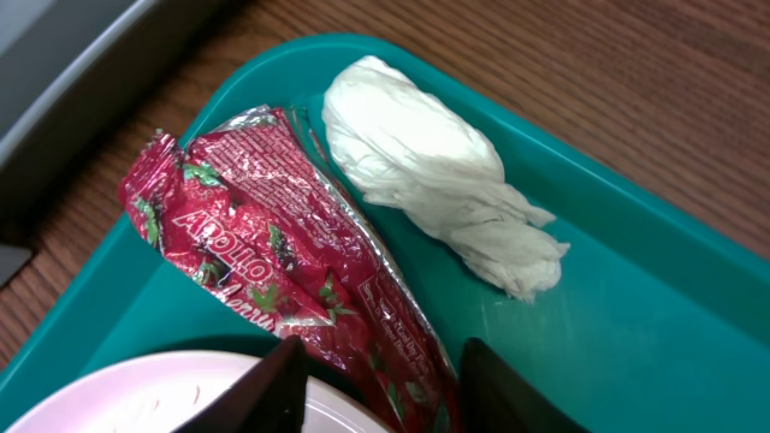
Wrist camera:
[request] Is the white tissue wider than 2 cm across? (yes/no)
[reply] yes
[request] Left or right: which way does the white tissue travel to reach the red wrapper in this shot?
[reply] left
